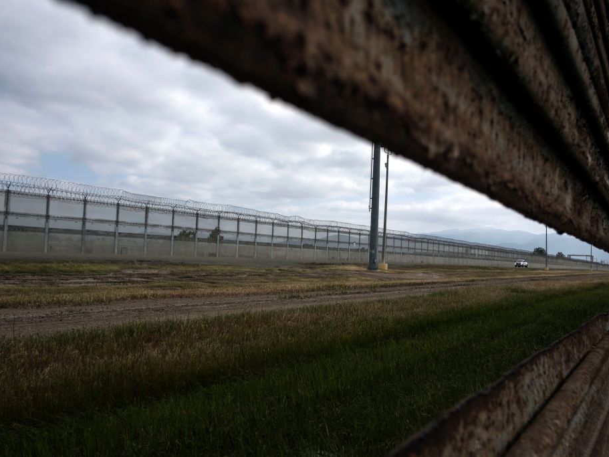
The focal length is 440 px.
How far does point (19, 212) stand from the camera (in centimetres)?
2653

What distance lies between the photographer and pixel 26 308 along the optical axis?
26.3 feet

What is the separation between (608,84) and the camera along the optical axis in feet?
6.76

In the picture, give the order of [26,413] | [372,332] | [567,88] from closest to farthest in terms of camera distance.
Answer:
[567,88], [26,413], [372,332]

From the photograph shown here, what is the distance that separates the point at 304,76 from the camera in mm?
455

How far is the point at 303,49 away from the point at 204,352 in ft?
15.5

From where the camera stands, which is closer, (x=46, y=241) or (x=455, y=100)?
(x=455, y=100)

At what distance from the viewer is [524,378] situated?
127cm

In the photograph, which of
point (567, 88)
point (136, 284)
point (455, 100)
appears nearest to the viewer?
point (455, 100)

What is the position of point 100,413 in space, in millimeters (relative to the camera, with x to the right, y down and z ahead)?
(-1544, 1400, 3362)

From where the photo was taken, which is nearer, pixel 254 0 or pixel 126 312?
pixel 254 0

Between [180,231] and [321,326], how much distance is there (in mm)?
30787

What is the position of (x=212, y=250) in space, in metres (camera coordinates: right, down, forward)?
(-7.82, 1.89, 37.61)

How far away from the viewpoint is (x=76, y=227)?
29.2 metres

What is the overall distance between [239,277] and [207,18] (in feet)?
61.6

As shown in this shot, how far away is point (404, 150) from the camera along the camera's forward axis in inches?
25.4

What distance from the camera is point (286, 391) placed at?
376 centimetres

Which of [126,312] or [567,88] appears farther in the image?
[126,312]

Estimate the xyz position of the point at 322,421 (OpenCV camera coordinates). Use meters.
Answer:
(0.14, 1.44, 3.24)

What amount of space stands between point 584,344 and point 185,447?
7.90 ft

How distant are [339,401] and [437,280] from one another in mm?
19118

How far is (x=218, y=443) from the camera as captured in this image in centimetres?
291

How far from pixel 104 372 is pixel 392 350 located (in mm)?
3081
